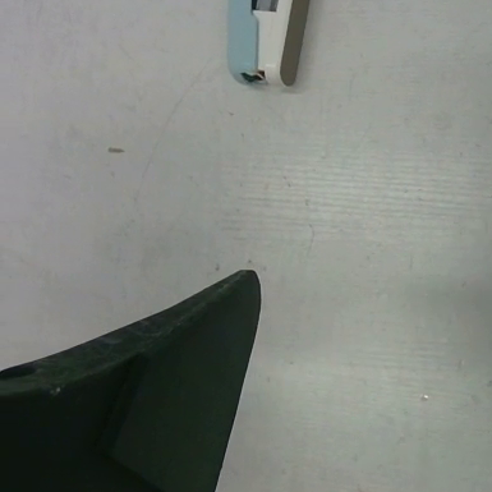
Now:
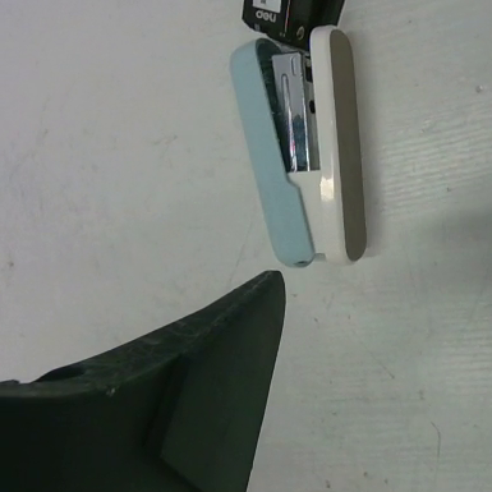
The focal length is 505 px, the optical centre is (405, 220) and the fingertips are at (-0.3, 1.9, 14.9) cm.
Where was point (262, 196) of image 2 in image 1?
[229, 22]
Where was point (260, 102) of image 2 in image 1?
out of view
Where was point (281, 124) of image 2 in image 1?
out of view
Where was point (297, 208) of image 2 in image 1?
[252, 35]
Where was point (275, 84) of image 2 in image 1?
out of view
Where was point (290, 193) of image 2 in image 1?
[250, 23]
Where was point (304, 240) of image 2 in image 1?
[252, 59]
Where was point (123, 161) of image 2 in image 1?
out of view
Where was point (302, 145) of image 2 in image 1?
out of view
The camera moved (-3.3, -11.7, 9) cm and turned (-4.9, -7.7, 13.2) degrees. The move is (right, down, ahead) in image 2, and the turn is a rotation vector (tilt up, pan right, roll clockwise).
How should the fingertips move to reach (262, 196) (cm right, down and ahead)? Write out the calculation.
Same point in image 1: (229, 22)
Lens distortion: small
With the camera's turn undone = (229, 22) rotated by (4.9, 7.7, -13.2) degrees = (253, 19)
Shift in y = 19 - 196 = -177 px
Pixels from centre = 19 - 220 = -201 px
Depth = (focal length × move down - pixels from centre × move ahead) / shift = (505 × (-11.7) - (-201) × 9) / (-177) = (-5908.5 - (-1809)) / (-177) = -4099.5 / (-177) = 23.2 cm
Right of the camera = (x - centre x) × depth / focal length = (262 - 405) × 23.2 / 505 = -6.6 cm
Down from the camera = (y - centre y) × depth / focal length = (196 - 220) × 23.2 / 505 = -1.1 cm
From the fingertips = (right, down, depth) - fingertips = (-6.6, -1.1, 23.2) - (-0.3, 1.9, 14.9) = (-6.3, -3.0, 8.3) cm
Between the fingers? no
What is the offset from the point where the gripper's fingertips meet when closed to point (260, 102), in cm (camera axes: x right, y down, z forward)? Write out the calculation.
Same point in image 1: out of view, so can't triangulate
Depth by eye ≈ 22.1 cm
Right of the camera = (x - centre x) × depth / focal length = (260 - 405) × 22.1 / 505 = -6.3 cm
Down from the camera = (y - centre y) × depth / focal length = (102 - 220) × 22.1 / 505 = -5.2 cm
From the fingertips = (right, down, depth) - fingertips = (-6.3, -5.2, 22.1) - (-0.3, 1.9, 14.9) = (-6.0, -7.1, 7.2) cm
Between the fingers? no
